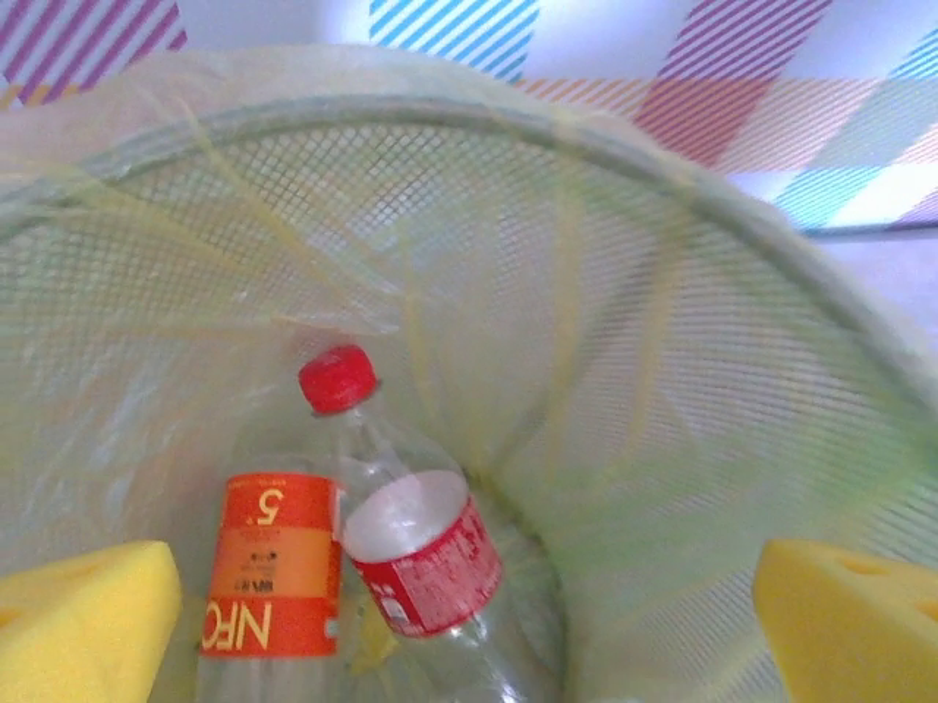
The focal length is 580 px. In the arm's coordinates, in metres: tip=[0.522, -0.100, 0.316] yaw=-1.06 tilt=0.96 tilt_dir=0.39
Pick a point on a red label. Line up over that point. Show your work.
Red label: at (431, 589)
Spot straight below the gripper: (397, 629)
Offset right in the image ≈ 0.013 m
Offset up in the image ≈ 0.015 m
Image right, in the arm's axes = (cos(yaw), sin(yaw)) = (cos(-1.06), sin(-1.06)) = (0.489, -0.872)
Image up, in the arm's axes = (-sin(yaw), cos(yaw)) = (0.872, 0.489)
Move = offset right × image right + offset up × image up = 0.013 × (0.489, -0.872) + 0.015 × (0.872, 0.489) = (0.019, -0.004) m
Target = tip + move = (0.522, -0.100) + (0.019, -0.004) = (0.541, -0.104) m
Length of the move = √(0.019² + (-0.004)²) = 0.019 m
Already lined up (within 0.02 m)? 0.019 < 0.02, so yes
